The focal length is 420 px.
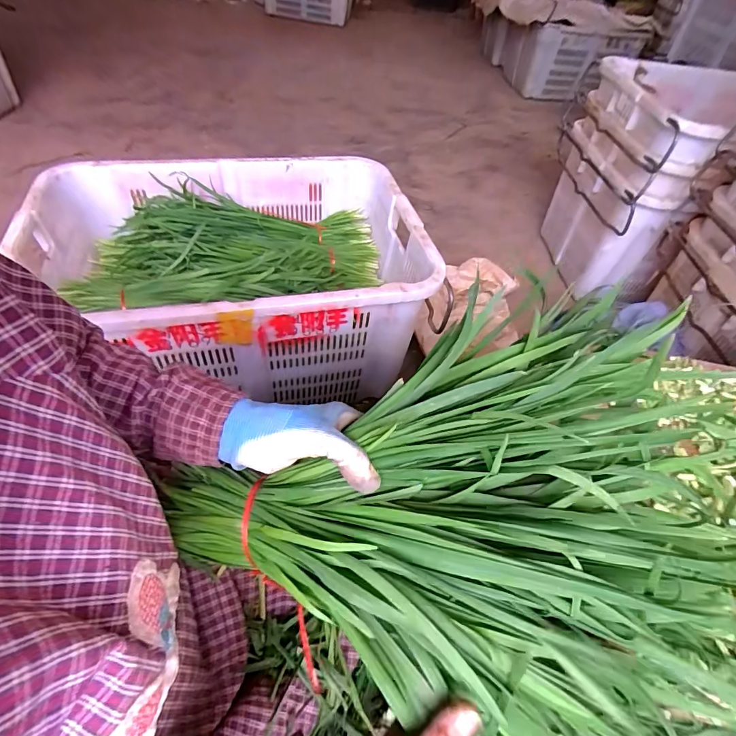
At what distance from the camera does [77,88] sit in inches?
58.57

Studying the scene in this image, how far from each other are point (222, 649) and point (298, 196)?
0.814 meters

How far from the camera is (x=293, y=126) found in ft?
5.157

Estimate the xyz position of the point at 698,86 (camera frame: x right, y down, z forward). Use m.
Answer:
(0.895, -0.761, 1.137)

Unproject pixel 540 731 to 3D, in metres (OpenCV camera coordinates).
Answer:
(0.111, 0.234, 0.271)

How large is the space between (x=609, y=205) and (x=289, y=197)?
80.3 cm

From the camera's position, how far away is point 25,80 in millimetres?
1434

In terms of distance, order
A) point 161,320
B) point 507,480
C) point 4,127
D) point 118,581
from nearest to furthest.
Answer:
point 118,581
point 507,480
point 161,320
point 4,127

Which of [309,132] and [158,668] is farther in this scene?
[309,132]

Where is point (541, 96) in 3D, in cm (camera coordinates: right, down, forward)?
(93.6, -146.3, 226.3)

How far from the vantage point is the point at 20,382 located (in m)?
0.207

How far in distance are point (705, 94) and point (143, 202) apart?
4.863 feet

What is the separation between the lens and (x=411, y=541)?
29.6 centimetres

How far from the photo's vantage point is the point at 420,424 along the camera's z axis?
0.321 metres

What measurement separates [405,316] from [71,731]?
62.8cm

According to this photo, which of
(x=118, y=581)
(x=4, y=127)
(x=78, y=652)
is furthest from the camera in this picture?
(x=4, y=127)

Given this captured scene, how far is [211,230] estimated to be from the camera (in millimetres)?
794

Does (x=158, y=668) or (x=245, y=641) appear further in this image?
(x=245, y=641)

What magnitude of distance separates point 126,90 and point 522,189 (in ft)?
5.012

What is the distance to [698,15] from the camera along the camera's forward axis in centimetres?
170.1

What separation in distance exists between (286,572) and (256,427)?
113 millimetres

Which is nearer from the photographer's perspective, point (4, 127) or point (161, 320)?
point (161, 320)

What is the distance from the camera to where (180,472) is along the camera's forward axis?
0.408 metres
